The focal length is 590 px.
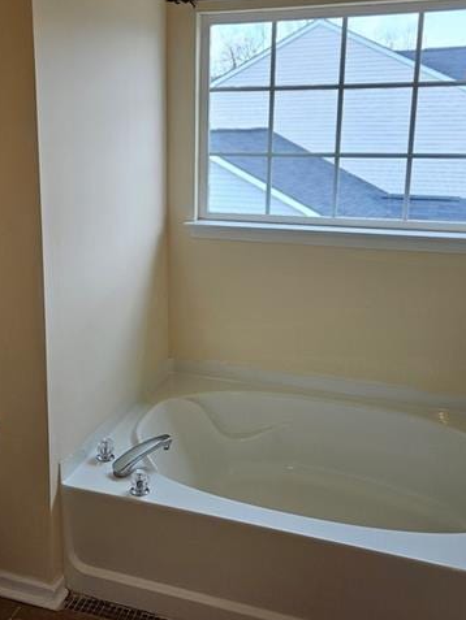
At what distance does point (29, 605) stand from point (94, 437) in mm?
554

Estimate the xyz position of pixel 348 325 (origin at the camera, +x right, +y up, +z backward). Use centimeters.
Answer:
(48, -6, -258)

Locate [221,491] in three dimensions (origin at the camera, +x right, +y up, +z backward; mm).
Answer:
(-51, -739, -2490)

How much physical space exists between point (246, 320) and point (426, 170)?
0.97m

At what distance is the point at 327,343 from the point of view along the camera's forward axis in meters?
2.62

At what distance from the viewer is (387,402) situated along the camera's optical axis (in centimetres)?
260

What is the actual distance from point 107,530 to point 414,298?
147 cm

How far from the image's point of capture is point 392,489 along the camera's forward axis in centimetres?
250

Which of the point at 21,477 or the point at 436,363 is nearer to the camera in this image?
the point at 21,477

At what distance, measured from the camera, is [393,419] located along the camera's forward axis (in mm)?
2496

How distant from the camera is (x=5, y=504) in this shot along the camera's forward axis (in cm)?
189

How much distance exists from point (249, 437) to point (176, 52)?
1682 millimetres

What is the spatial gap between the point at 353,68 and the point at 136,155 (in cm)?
95

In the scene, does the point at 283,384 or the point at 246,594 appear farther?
the point at 283,384

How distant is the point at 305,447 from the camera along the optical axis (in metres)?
2.60

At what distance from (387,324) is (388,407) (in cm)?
35

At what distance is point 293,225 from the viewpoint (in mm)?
2564

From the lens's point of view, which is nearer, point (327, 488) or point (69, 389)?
point (69, 389)

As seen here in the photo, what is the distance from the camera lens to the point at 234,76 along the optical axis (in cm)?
251

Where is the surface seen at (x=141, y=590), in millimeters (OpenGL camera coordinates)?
(-295, -886, -1929)

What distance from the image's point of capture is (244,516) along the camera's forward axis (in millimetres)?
1798
